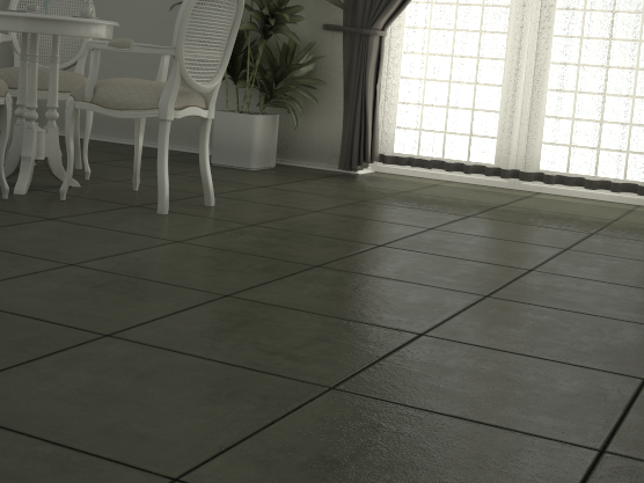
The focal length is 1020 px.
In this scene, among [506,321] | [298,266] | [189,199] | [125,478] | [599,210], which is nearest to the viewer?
[125,478]

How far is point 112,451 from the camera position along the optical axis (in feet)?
6.02

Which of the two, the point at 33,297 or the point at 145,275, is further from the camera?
the point at 145,275

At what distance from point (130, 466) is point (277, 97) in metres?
5.08

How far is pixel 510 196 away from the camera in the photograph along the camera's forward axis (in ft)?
20.5

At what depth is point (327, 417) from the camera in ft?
6.90

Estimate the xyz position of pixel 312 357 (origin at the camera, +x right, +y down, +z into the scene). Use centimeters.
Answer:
(-2, 28, 251)

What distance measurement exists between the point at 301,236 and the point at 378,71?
8.29 feet

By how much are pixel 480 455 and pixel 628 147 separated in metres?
4.40

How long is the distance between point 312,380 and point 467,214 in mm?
3057

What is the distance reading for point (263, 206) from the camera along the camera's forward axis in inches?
195

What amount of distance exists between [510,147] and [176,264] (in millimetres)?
3318

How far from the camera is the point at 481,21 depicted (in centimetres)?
626

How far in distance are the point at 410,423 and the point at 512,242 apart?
2495mm

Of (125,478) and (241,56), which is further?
(241,56)

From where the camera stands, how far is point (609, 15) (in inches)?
232

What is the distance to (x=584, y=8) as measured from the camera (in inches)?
237

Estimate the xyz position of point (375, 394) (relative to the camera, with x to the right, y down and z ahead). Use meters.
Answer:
(0.12, 0.33, 2.28)

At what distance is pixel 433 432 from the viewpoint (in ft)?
6.80

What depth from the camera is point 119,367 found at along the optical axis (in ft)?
7.55

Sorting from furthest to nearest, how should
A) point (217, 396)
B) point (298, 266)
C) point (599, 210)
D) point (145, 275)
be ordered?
point (599, 210), point (298, 266), point (145, 275), point (217, 396)

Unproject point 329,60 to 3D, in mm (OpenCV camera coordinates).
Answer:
(51, -1212, 6799)
